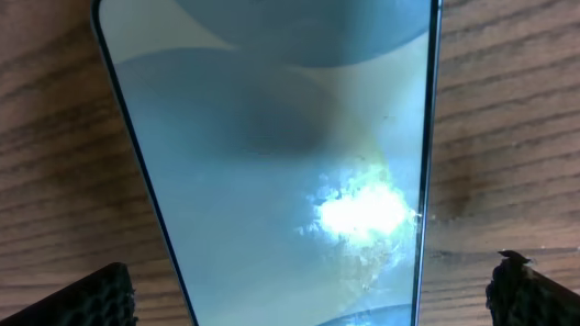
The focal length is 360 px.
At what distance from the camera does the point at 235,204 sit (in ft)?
0.33

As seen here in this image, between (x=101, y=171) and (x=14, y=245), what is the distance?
47 millimetres

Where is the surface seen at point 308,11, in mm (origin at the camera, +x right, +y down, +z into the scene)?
(4, -32, 75)

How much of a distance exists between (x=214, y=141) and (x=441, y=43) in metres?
0.06

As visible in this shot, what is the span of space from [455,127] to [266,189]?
5.4 cm

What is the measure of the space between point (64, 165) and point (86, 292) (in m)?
0.05

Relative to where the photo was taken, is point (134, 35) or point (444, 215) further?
point (444, 215)

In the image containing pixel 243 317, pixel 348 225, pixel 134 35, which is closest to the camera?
pixel 134 35

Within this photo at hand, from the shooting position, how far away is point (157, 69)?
0.272ft

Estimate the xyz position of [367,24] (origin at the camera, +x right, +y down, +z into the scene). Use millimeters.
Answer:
(17, -30, 75)

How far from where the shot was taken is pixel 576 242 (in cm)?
11.0

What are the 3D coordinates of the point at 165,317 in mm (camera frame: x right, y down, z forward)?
(-46, 58, 135)

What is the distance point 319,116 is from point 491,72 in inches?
1.79

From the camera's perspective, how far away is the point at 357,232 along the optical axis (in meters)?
0.10

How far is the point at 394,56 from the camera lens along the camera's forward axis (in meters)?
0.08

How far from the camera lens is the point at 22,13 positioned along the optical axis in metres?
0.09

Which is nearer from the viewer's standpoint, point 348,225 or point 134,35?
point 134,35

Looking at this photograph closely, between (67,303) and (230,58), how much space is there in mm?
59

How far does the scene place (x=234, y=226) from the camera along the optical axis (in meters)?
0.10

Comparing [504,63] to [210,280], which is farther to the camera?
[210,280]

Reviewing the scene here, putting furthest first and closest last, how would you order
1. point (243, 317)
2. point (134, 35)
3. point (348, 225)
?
point (243, 317), point (348, 225), point (134, 35)

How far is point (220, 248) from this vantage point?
0.11 meters

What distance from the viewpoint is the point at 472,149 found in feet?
0.32
